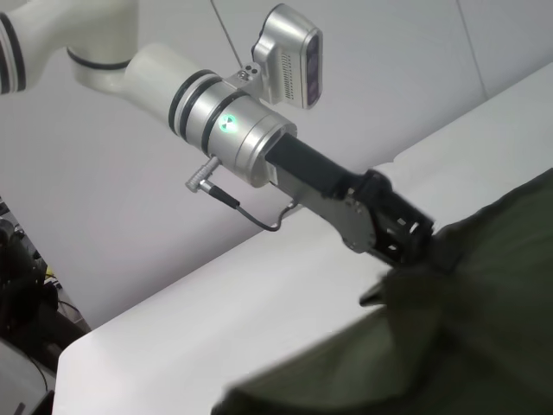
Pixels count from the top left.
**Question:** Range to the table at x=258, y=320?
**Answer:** 23.9 inches from the camera.

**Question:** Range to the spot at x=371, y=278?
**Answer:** 22.8 inches from the camera.

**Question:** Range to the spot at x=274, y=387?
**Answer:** 18.5 inches from the camera.

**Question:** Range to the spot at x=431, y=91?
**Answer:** 36.4 inches from the camera.

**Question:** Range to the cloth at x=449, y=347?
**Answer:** 16.8 inches from the camera.

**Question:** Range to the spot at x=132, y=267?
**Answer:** 32.8 inches from the camera.

